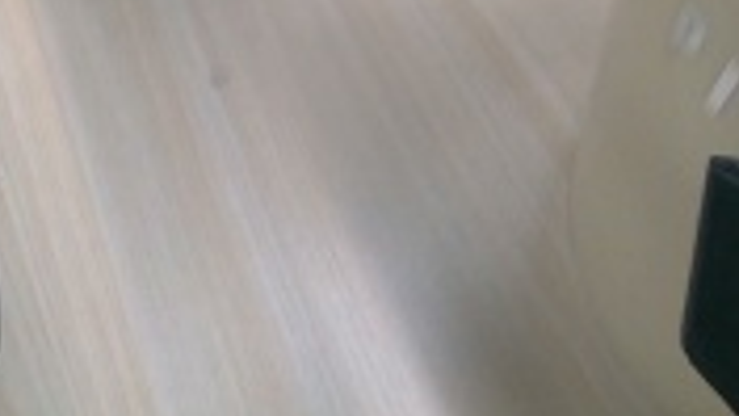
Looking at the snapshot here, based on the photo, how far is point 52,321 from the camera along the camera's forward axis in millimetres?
214

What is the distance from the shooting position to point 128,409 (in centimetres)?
20.6

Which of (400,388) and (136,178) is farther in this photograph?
(136,178)

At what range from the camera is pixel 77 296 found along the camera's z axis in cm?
21.7

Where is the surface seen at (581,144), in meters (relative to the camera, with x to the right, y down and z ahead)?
(0.048, -0.015, 0.218)

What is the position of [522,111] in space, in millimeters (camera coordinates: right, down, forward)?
(39, -25, 243)

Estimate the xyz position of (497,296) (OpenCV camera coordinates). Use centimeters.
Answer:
(2.9, 2.0, 22.1)

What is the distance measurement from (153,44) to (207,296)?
7.7 centimetres

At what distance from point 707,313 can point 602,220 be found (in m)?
0.105

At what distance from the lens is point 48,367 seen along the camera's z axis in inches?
8.24

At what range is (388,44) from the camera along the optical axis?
0.252 meters

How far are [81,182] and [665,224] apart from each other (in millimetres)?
140

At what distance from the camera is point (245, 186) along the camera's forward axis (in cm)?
23.1

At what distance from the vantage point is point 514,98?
0.245 m

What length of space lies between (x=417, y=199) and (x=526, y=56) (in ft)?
0.174

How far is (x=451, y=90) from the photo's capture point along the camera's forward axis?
24.5 cm

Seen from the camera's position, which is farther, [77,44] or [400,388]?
[77,44]

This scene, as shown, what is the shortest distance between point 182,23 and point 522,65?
0.311 feet

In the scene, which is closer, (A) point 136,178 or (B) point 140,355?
(B) point 140,355

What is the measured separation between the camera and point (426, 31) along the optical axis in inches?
9.99
